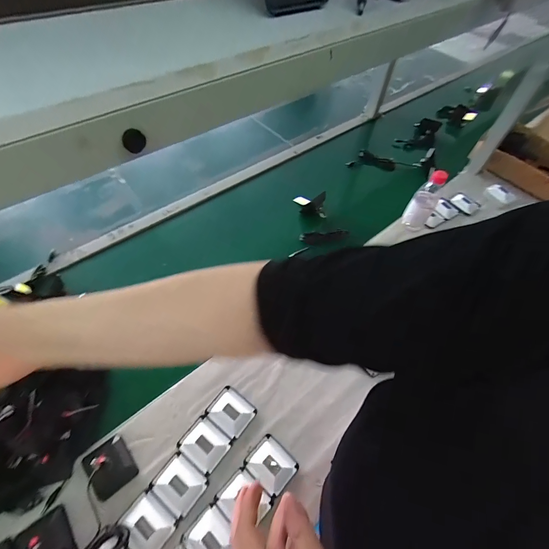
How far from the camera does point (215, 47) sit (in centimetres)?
37.0

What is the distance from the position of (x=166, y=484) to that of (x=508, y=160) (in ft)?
4.61

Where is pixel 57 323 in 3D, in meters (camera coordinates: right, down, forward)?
(-0.177, 0.040, 0.257)

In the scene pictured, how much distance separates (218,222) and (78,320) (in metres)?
0.75

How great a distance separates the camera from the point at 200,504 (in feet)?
1.70

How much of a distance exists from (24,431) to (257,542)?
0.49 meters

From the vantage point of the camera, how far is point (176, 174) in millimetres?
1013

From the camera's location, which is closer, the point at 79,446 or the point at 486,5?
the point at 486,5

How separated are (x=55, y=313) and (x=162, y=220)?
0.66 metres

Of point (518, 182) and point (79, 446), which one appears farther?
point (518, 182)

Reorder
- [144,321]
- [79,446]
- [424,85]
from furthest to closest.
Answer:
[424,85] > [79,446] > [144,321]

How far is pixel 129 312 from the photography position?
274mm

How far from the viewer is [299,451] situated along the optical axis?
569 millimetres

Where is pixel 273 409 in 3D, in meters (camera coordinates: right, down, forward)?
(-0.001, 0.260, 0.606)

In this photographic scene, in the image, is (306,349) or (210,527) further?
(210,527)

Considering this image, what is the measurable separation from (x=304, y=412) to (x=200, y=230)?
598 millimetres

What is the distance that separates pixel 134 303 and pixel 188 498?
1.377 ft

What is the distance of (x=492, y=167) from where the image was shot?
1.13m

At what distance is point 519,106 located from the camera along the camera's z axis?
3.367 feet

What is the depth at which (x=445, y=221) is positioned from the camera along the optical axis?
37.42 inches

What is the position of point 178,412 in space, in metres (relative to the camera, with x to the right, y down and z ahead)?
(-0.180, 0.260, 0.593)

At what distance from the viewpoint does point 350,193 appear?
46.08 inches

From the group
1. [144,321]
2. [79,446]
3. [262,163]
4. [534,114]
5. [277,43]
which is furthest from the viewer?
[534,114]
